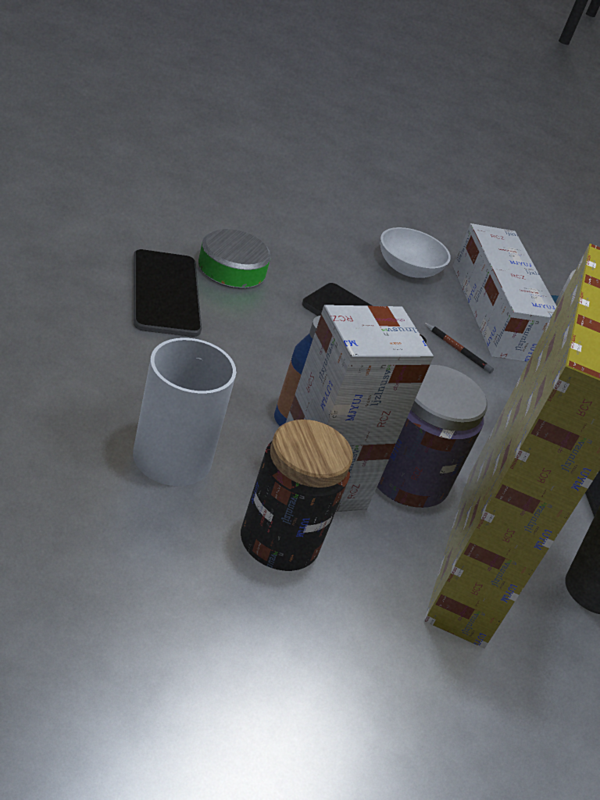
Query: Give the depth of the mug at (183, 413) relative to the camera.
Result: From where the picture was taken, the mug at (183, 413) is about 78.6 centimetres away.
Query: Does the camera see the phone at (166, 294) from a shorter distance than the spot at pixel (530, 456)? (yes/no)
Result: No
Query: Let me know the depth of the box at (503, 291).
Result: From where the picture was taken, the box at (503, 291) is about 112.7 centimetres away.
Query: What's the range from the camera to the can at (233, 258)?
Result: The range from the camera to the can at (233, 258) is 109.5 centimetres.
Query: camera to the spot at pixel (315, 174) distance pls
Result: The spot at pixel (315, 174) lies at roughly 140.0 centimetres from the camera.
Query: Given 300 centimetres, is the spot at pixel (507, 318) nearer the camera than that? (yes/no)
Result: Yes
